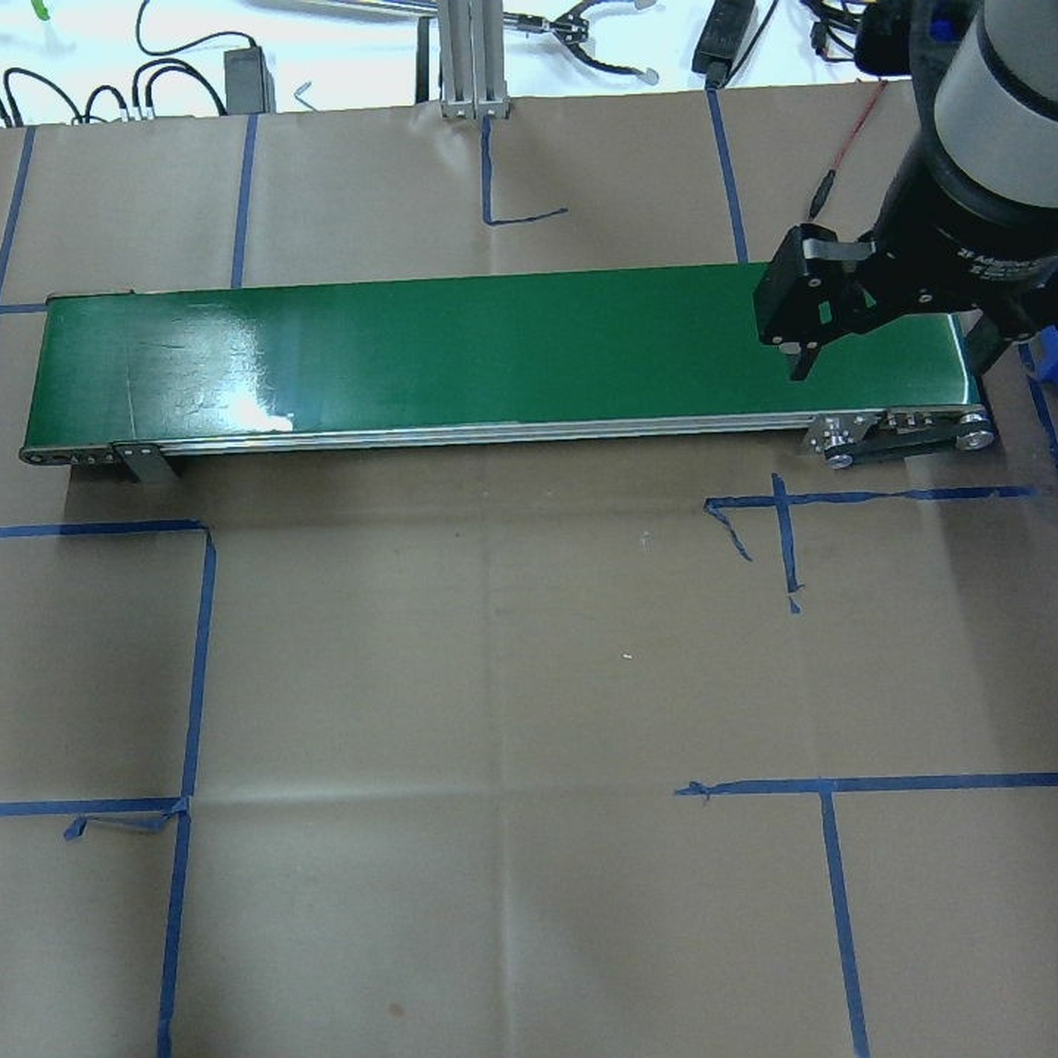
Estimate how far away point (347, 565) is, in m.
0.873
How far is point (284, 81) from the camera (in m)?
1.219
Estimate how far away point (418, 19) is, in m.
1.229
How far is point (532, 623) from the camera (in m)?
0.839
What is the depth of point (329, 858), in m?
0.774
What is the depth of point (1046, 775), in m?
0.772
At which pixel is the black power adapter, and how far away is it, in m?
(250, 90), 1.200 m
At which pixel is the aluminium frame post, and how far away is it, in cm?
(470, 33), 97.4 cm
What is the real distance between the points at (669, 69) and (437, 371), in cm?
57.7
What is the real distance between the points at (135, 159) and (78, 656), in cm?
54.8
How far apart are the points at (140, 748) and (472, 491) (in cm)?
34.6
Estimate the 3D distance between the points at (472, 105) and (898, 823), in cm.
77.9
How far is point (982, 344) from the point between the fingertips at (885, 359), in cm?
4.6
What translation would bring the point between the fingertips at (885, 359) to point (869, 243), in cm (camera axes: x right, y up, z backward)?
-4.2, 3.7, 8.7
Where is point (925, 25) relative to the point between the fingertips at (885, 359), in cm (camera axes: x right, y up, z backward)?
-4.0, 10.7, 13.8
